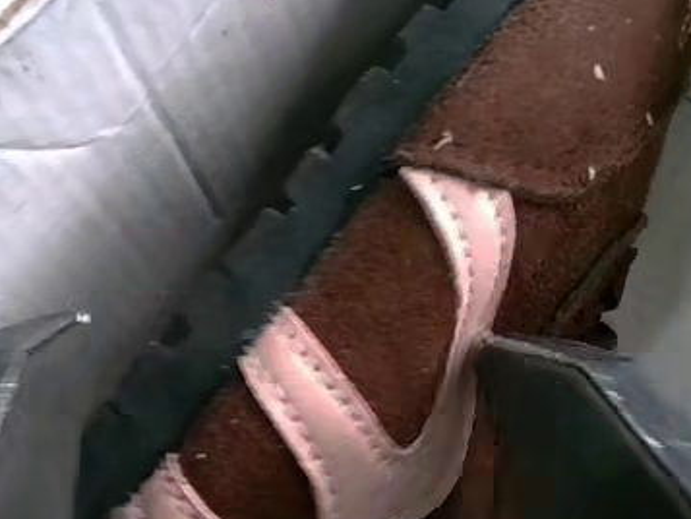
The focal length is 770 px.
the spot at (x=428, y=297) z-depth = 0.105 m
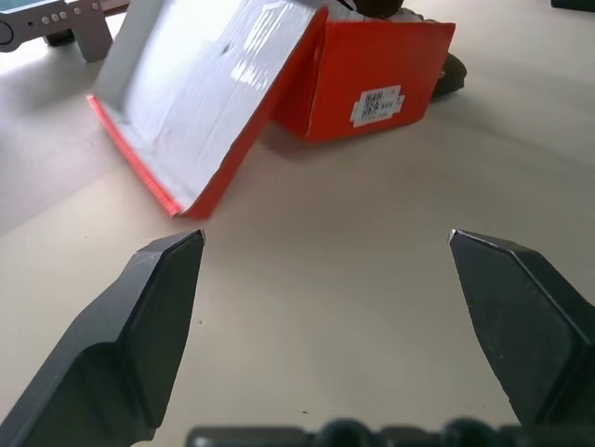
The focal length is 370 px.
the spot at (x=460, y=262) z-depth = 0.099 m
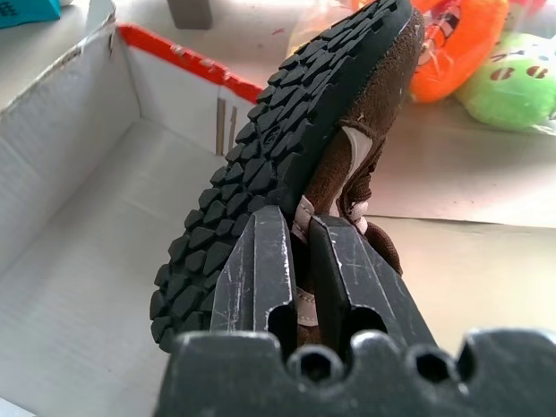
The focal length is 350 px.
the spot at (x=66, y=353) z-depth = 0.201 m
